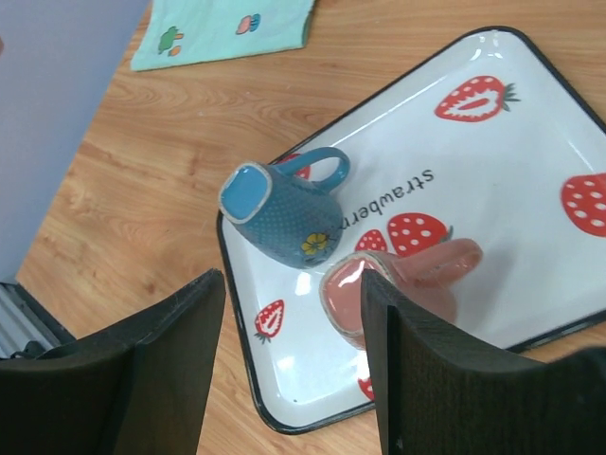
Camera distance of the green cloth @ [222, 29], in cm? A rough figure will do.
approximately 59 cm
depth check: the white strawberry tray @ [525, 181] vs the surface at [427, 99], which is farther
the surface at [427, 99]
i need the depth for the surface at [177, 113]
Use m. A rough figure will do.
approximately 0.60 m
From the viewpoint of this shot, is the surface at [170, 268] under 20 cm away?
no
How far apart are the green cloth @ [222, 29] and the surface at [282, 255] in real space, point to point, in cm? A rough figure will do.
approximately 40 cm
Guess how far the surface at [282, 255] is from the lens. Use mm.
approximately 367 mm
